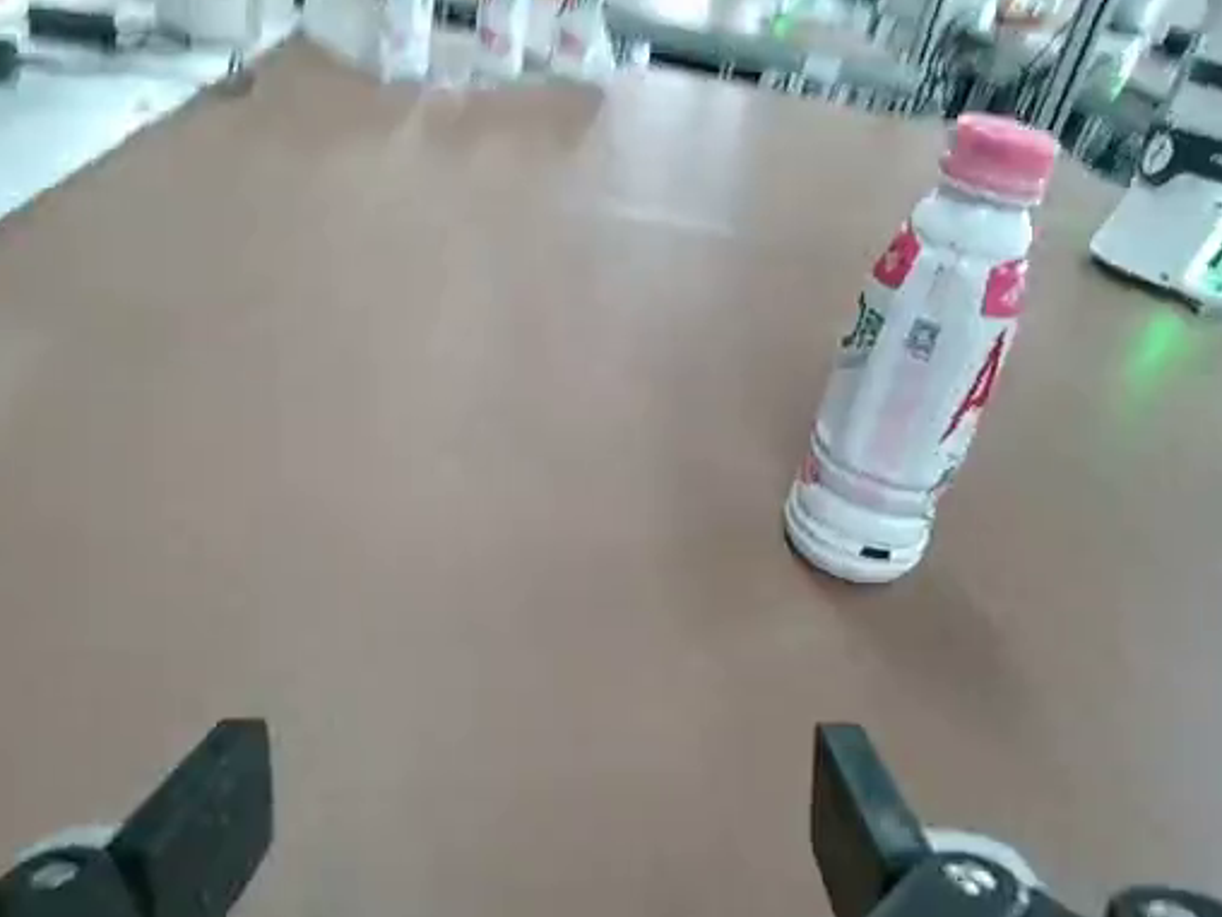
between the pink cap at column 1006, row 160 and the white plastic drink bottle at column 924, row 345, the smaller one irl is the pink cap.
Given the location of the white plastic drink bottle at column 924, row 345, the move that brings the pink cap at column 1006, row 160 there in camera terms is 18 millimetres left, 64 millimetres down and 33 millimetres forward.
